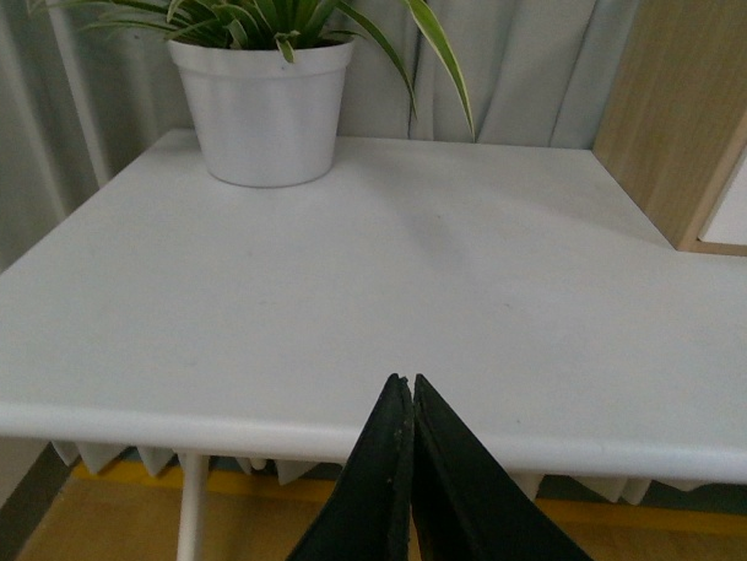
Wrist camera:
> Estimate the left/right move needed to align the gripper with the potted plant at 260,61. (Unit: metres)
Estimate: 0.090 metres to the left.
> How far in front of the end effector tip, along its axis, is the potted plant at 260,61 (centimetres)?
38.7 centimetres more.
